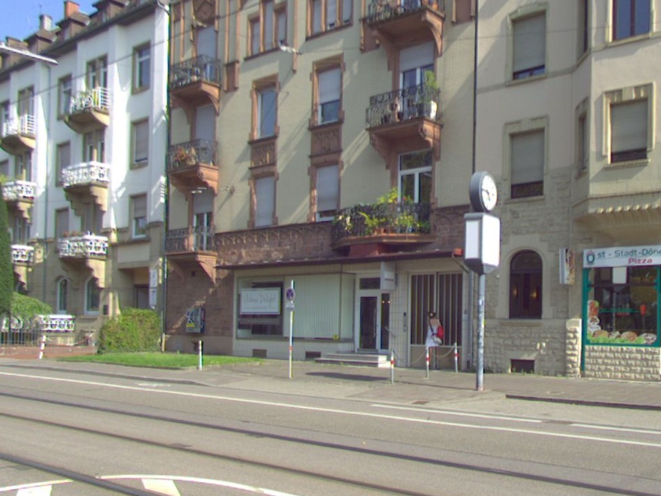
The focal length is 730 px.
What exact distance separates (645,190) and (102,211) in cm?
2686

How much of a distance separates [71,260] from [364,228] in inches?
700

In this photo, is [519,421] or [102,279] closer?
[519,421]

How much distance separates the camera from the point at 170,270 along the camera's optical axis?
33.4m

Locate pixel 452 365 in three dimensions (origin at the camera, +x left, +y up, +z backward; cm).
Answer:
(-391, -365, -2292)

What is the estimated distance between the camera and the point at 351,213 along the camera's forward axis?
24.9 m

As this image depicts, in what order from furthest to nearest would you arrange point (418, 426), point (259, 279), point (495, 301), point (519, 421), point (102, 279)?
point (102, 279) > point (259, 279) > point (495, 301) > point (519, 421) > point (418, 426)

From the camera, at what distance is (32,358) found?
106 ft

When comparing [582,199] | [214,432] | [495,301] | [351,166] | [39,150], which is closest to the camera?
[214,432]

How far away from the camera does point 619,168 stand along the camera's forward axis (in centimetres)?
1824

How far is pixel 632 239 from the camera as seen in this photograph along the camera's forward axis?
18766 mm

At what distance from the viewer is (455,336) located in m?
22.8

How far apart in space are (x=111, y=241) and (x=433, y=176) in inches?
748

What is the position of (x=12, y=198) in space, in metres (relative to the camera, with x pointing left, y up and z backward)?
(17.38, 2.57, -42.23)

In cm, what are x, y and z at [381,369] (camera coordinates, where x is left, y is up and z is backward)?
(-166, -385, -2344)

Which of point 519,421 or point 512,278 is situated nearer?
point 519,421

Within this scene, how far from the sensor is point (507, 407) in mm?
15236

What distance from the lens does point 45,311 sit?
36.3 m

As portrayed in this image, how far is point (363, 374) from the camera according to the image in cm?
2233

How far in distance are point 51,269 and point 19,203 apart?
4024mm

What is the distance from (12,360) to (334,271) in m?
14.3

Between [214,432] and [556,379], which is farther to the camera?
[556,379]

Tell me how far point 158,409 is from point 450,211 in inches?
488
